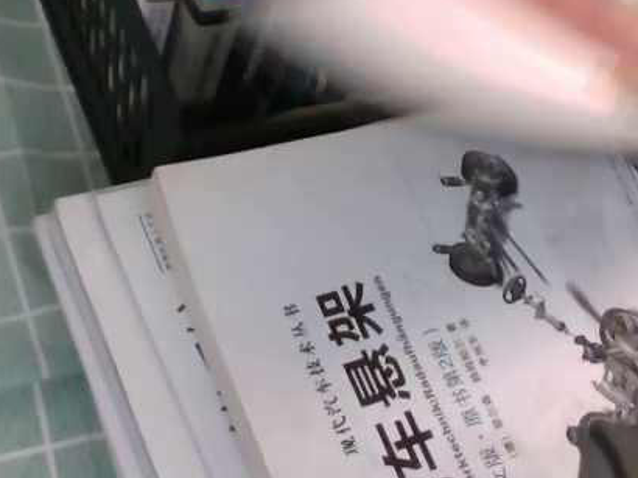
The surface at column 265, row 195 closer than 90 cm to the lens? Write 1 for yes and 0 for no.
1
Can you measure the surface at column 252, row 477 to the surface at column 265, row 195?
10.9 cm
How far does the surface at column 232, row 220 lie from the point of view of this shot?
36.2 cm
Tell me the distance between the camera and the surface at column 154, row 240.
36.3 cm
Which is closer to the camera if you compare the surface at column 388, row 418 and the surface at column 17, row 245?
the surface at column 388, row 418
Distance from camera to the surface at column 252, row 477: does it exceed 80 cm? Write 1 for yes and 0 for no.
0
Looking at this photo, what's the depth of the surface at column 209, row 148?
37.0 cm
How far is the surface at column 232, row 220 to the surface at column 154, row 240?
3.1 cm
